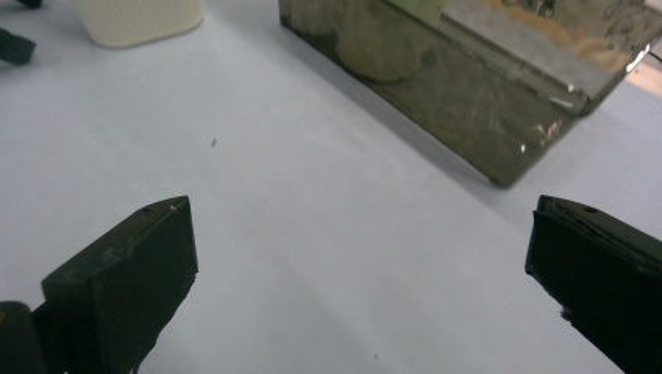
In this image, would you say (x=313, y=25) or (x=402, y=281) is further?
(x=313, y=25)

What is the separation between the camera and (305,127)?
0.260 m

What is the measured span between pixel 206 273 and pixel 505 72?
20.4 centimetres

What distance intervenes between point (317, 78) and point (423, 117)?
9.6cm

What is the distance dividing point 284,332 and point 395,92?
7.32 inches

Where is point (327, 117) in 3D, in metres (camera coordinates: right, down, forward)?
(-0.003, -0.054, 0.265)

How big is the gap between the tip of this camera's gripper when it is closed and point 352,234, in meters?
0.105

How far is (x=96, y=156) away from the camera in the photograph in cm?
23.4

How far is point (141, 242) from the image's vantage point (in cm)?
6.5

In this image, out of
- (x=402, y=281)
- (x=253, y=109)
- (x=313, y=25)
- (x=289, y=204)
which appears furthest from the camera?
(x=313, y=25)

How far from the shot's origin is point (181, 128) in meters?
0.252

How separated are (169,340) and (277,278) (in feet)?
0.208

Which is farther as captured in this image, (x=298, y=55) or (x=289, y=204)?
(x=298, y=55)

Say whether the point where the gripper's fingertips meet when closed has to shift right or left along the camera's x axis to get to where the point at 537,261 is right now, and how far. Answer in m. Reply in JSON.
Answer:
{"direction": "right", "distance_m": 0.041}

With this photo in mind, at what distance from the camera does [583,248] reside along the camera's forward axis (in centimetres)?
6.9

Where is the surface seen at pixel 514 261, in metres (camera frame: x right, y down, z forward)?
(0.116, 0.047, 0.212)

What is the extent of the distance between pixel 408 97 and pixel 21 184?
0.884 ft

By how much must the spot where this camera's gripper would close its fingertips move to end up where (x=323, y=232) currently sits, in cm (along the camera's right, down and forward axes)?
(-1.3, 2.3, 10.2)

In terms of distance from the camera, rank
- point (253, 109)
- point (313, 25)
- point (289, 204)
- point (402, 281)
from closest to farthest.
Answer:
1. point (402, 281)
2. point (289, 204)
3. point (253, 109)
4. point (313, 25)

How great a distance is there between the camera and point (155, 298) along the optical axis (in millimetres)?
68

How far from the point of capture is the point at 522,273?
0.684ft

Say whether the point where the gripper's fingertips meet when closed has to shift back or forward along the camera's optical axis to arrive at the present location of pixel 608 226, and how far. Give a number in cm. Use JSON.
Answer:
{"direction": "back", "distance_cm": 4.5}

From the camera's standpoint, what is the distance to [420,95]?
9.59 inches

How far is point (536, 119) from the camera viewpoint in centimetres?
18.8

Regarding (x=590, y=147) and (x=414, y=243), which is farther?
(x=590, y=147)

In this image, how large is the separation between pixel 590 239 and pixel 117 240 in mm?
93

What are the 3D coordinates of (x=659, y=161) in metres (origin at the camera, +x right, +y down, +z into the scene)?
(0.259, -0.020, 0.265)
